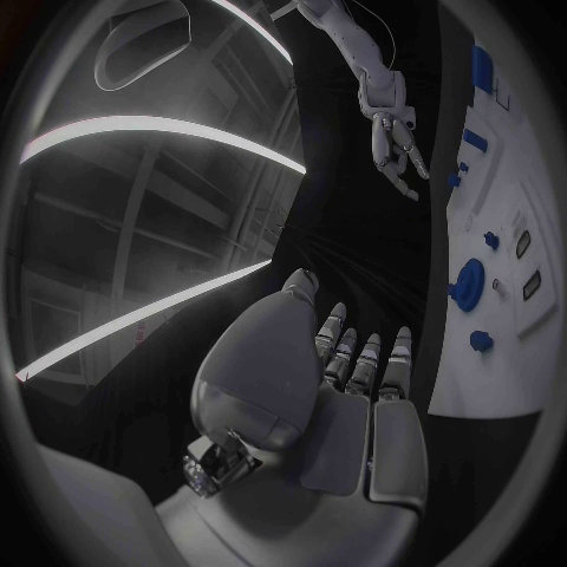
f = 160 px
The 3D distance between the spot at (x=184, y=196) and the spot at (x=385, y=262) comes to 2.4 meters.
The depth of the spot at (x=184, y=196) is 1.8 meters.
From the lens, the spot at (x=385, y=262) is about 1.0 meters away.
